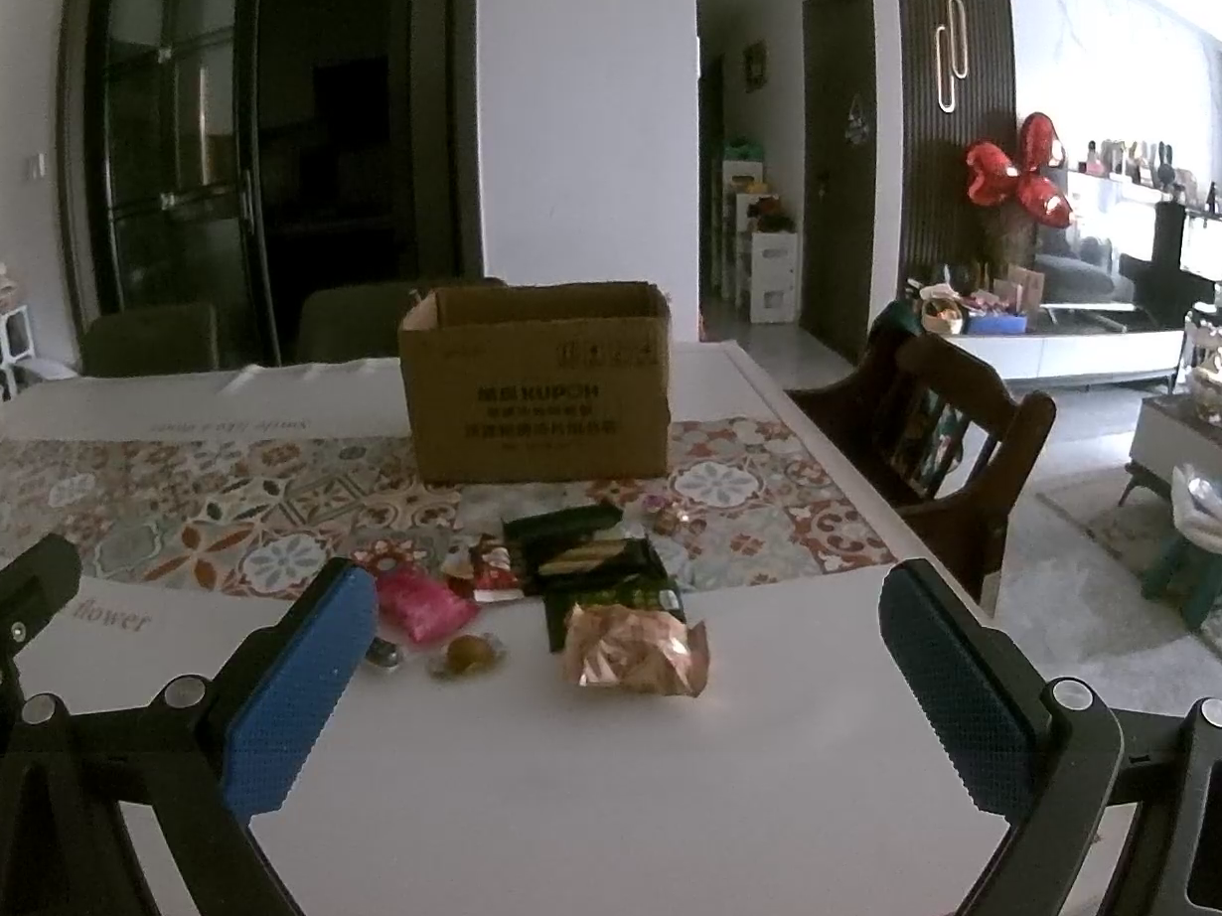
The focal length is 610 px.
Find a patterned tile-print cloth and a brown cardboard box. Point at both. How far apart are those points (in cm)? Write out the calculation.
Patterned tile-print cloth: at (247, 518), depth ~ 47.0 cm
Brown cardboard box: at (523, 382), depth ~ 50.9 cm
Difference across the image ~ 28.6 cm
Depth difference = 50.9 - 47.0 = 3.9 cm
Distance = sqrt(difference across the image**2 + depth difference**2) = sqrt(28.6**2 + 3.9**2) = 28.9 cm
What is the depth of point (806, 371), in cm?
308.5
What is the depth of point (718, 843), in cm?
21.8
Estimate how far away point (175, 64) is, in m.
1.380
